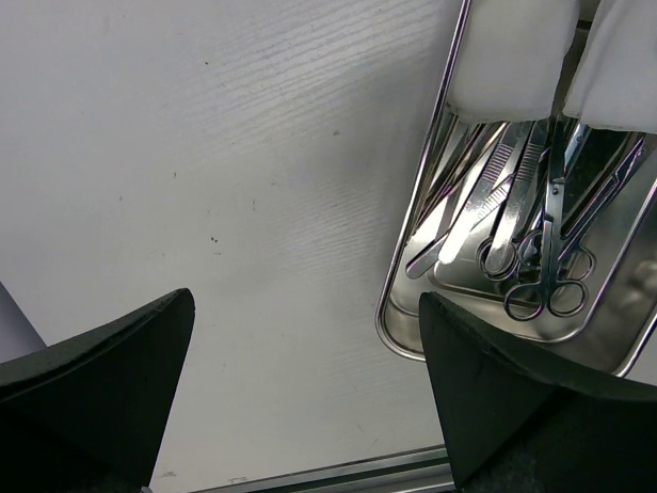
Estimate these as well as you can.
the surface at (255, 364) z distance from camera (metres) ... 0.333
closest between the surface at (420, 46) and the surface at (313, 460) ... surface at (420, 46)
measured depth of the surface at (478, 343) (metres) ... 0.095
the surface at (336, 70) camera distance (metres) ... 0.247
